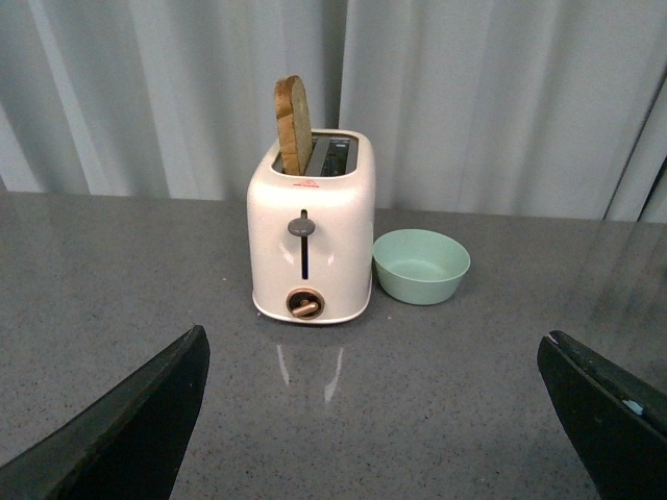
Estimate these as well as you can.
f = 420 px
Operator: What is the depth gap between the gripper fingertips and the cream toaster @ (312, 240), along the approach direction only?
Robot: 0.27 m
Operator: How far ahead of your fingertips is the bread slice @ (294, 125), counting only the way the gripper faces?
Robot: 0.36 m
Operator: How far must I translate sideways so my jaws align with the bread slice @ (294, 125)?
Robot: 0.05 m left
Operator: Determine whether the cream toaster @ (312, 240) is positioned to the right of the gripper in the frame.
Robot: no
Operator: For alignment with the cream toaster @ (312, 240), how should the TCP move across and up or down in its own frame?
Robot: 0.03 m left and 0.11 m down
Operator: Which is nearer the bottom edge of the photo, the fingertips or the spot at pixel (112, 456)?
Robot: the spot at pixel (112, 456)
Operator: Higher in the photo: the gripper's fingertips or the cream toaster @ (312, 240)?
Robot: the cream toaster @ (312, 240)
